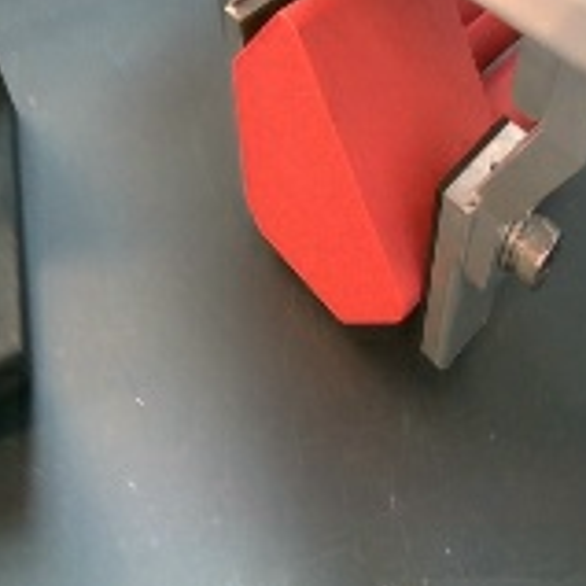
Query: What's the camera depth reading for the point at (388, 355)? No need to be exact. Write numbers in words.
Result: One hundred forty-five millimetres.
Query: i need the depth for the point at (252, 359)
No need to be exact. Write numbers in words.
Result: One hundred forty-six millimetres.
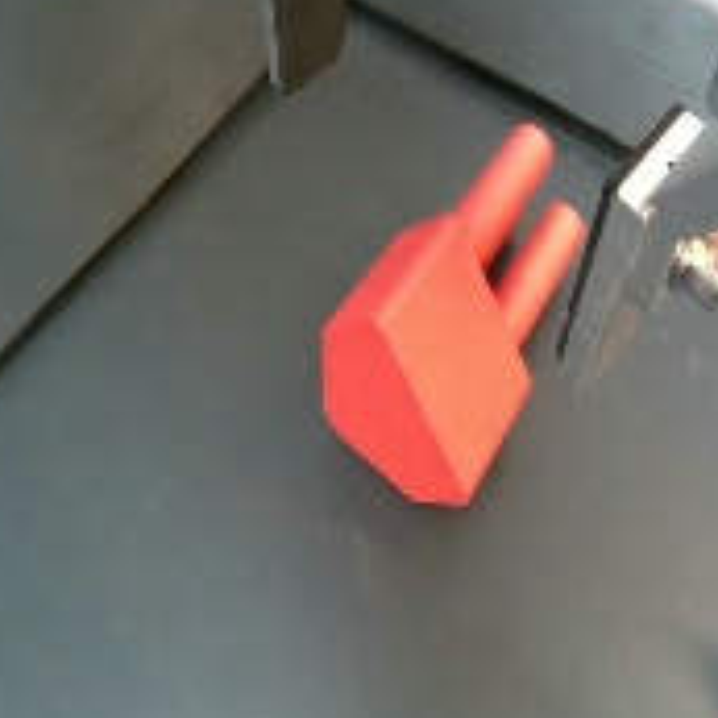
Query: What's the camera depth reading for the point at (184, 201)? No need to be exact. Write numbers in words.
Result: Two hundred seventy-three millimetres.
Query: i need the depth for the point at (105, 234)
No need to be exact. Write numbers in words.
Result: Two hundred fifty-four millimetres.
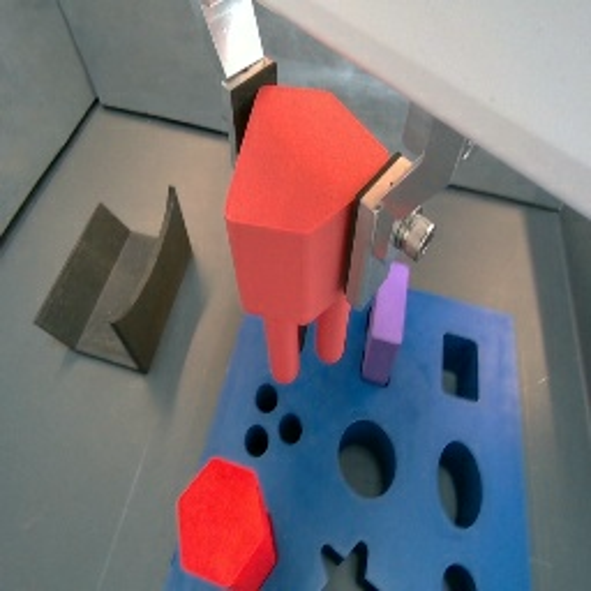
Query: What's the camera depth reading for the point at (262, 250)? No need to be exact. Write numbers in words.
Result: One hundred seventeen millimetres.
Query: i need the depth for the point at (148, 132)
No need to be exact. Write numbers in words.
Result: Five hundred two millimetres.
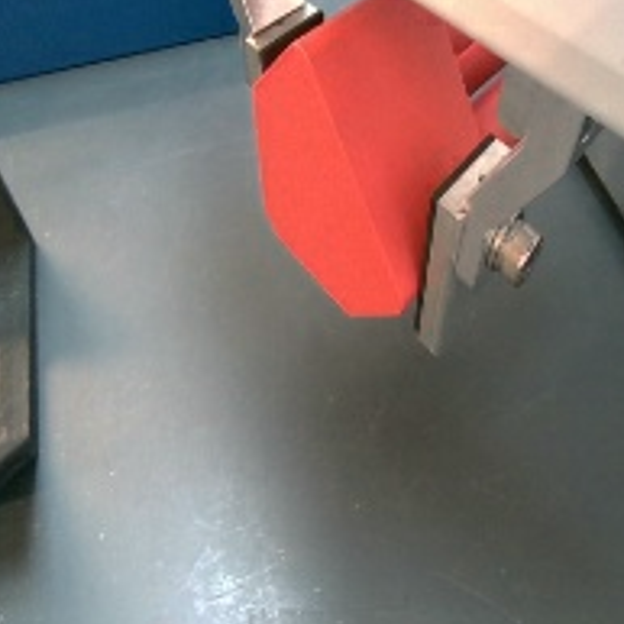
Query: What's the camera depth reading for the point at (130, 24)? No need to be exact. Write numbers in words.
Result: Two hundred seventy-three millimetres.
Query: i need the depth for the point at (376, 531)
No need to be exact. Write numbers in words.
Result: One hundred sixty-six millimetres.
